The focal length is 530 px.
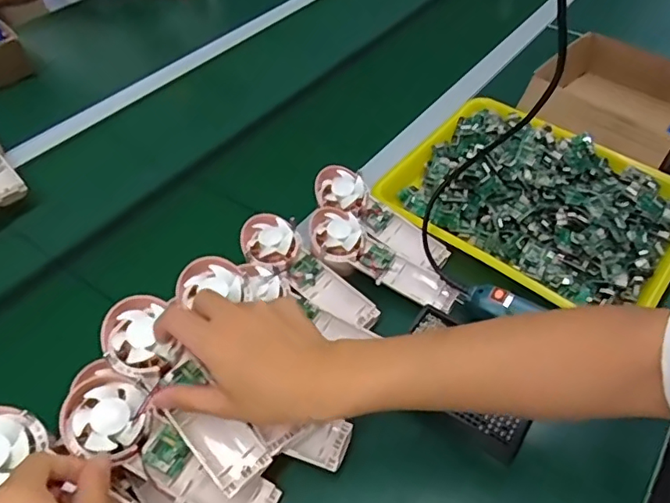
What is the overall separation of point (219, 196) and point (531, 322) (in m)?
0.453

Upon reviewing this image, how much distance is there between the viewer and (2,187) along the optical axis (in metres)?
0.704

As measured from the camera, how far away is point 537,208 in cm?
58.9

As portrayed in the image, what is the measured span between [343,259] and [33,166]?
1.467 feet

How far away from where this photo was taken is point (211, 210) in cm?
68.3

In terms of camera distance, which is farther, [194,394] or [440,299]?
[440,299]

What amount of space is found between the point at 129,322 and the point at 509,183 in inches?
16.29

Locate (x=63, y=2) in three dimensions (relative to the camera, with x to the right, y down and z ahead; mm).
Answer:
(-616, -571, 1249)

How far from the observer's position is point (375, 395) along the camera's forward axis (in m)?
0.384

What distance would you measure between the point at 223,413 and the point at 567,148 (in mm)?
454

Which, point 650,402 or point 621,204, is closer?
point 650,402

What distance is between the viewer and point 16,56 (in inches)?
36.18

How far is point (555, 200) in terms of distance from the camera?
58.0 centimetres

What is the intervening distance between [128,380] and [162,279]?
0.203 meters

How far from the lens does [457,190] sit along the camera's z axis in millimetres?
614

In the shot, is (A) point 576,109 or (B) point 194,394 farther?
(A) point 576,109

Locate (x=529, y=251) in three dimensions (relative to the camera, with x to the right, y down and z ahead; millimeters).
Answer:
(217, 0, 576)

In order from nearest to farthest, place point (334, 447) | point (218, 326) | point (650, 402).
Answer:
point (650, 402) < point (218, 326) < point (334, 447)

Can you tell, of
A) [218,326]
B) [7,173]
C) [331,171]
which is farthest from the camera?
[7,173]

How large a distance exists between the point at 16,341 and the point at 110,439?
10.11 inches

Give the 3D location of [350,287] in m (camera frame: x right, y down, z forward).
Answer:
(0.017, 0.036, 0.554)

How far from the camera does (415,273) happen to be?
573 mm

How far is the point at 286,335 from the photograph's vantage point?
40.2 centimetres
